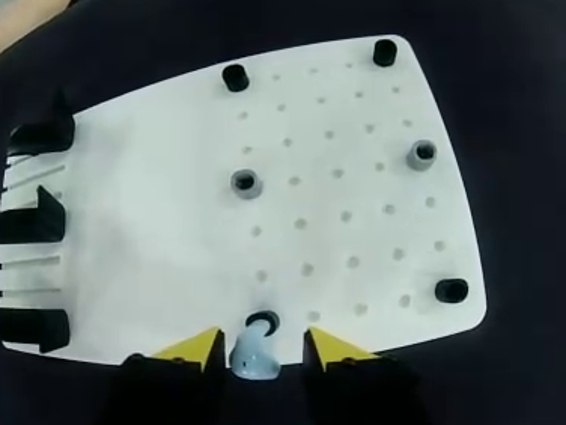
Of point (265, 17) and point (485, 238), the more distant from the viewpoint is point (265, 17).
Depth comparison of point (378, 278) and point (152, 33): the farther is point (152, 33).
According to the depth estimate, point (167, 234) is 5.8 inches from the camera.
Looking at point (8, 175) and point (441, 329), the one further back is point (8, 175).
